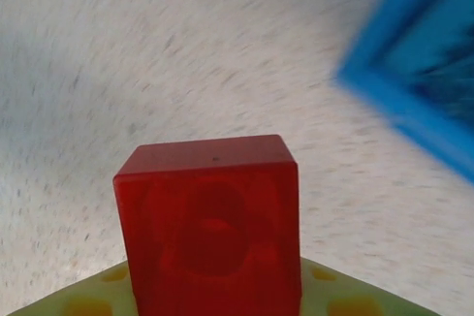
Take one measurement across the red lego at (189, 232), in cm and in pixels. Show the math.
Real size ≈ 3.0 cm
Endpoints: (124, 236), (298, 226)
Size in the image = √((298 − 124)² + (236 − 226)²) = 174 px
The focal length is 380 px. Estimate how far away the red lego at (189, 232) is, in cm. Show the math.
Depth = focal length × real size / size in the image = 380 × 3.0 / 174 = 6.6 cm
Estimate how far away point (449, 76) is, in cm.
21.9
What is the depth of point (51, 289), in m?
0.305
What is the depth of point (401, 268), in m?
0.244
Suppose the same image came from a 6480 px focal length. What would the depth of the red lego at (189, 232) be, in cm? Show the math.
Depth = focal length × real size / size in the image = 6480 × 3.0 / 174 = 111.7 cm
